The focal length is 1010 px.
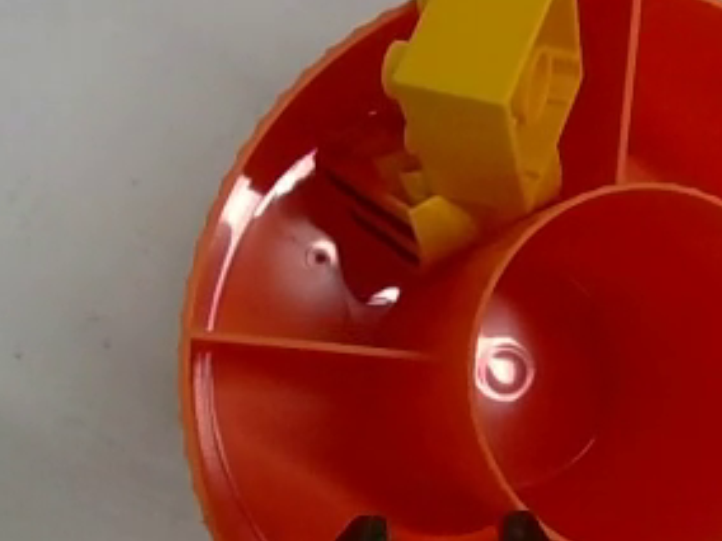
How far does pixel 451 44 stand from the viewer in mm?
159

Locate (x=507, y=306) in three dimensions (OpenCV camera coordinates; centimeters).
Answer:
(3.6, 0.9, 24.3)

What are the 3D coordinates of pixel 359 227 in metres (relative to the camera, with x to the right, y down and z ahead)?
(0.000, -0.009, 0.221)

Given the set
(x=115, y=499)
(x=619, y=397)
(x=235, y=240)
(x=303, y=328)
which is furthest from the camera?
(x=115, y=499)

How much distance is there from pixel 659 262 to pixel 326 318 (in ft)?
0.229

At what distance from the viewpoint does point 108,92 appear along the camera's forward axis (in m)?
0.267

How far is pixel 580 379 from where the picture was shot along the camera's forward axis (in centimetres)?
24.1

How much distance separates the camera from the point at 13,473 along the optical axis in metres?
0.255

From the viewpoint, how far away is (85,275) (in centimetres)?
26.2

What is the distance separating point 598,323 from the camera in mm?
237

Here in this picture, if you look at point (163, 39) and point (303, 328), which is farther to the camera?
point (163, 39)

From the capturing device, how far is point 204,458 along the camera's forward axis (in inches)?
6.65

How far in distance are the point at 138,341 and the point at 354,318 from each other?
7.0 cm

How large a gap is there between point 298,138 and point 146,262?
8.6 cm

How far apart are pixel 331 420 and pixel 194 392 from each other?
1.21 inches

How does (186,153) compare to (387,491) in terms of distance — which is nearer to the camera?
(387,491)

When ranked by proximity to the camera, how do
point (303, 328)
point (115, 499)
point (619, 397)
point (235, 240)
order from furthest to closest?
1. point (115, 499)
2. point (619, 397)
3. point (303, 328)
4. point (235, 240)

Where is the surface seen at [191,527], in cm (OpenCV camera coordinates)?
(-4.3, 6.6, 25.9)

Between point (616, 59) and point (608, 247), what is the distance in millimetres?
39

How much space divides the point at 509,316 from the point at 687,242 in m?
0.071

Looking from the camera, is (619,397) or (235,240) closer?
(235,240)

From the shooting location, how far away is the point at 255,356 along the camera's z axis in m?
0.176

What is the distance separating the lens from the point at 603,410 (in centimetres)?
23.6
